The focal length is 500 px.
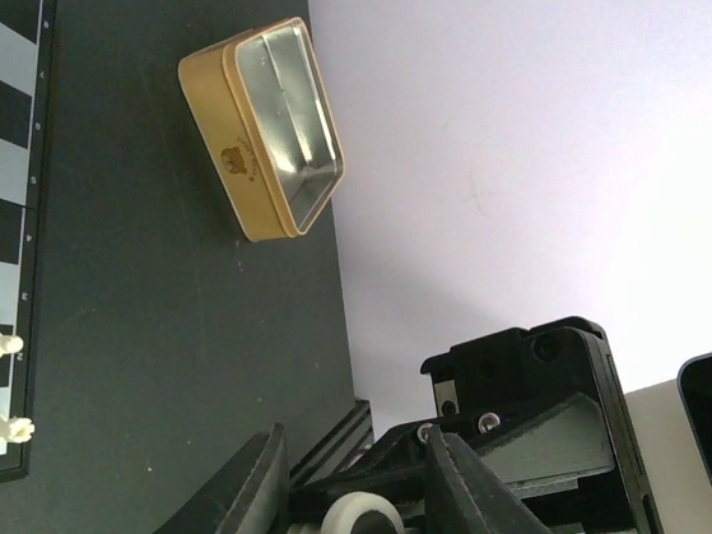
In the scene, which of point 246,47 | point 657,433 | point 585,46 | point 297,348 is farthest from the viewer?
point 585,46

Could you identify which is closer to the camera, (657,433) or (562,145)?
(657,433)

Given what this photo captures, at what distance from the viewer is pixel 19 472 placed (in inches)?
9.85

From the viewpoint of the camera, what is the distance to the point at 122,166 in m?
0.36

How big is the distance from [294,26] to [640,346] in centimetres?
58.8

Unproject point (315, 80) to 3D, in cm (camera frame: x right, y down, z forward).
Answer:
(-4.7, -21.5, 58.5)

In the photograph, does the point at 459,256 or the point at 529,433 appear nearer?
the point at 529,433

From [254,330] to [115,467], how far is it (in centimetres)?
19.7

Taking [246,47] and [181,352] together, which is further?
[246,47]

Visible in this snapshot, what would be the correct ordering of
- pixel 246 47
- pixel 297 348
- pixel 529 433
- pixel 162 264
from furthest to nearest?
pixel 297 348 → pixel 246 47 → pixel 162 264 → pixel 529 433

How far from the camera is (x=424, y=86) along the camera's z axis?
72.7 cm

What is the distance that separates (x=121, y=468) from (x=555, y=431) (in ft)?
1.01

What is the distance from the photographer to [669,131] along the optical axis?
2.071ft

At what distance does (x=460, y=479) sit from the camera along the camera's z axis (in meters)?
0.07

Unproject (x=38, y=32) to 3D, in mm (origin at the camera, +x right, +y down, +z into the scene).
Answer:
(-181, -134, 287)

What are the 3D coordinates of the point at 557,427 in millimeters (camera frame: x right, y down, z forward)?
(49, 39, 119)

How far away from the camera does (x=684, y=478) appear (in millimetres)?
130

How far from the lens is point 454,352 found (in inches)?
6.98

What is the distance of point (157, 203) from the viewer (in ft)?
1.27

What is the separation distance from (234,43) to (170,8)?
66mm

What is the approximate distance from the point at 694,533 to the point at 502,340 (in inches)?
2.79

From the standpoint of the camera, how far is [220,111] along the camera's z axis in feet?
1.41
